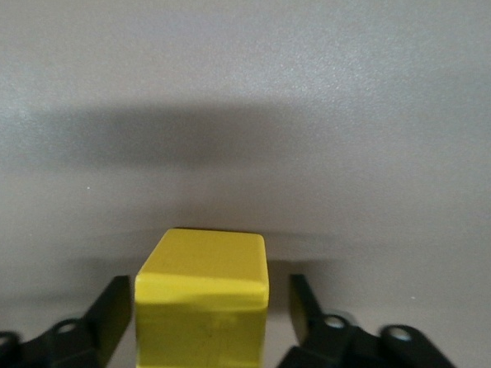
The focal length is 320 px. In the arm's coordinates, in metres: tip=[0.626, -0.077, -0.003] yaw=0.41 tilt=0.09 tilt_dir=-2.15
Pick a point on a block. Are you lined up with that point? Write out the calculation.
Block: at (204, 302)
Spot straight below the gripper: (210, 287)
Gap right in the picture ≈ 0.003 m
Gap up in the picture ≈ 0.014 m (measured in the arm's xy plane; from this camera angle, the point appears below the landing spot)
Picture right, in the arm's axes = (cos(yaw), sin(yaw)) = (cos(0.41), sin(0.41)) = (0.917, 0.399)
Picture up, in the arm's axes = (-sin(yaw), cos(yaw)) = (-0.399, 0.917)
Move = gap right · picture right + gap up · picture up = 0.003 · (0.917, 0.399) + 0.014 · (-0.399, 0.917) = (-0.003, 0.014) m
Goal = tip + move = (0.626, -0.077) + (-0.003, 0.014) = (0.623, -0.063) m
Length of the move = √((-0.003)² + 0.014²) = 0.014 m
Lined up (within 0.02 m)? 0.014 < 0.02, so yes
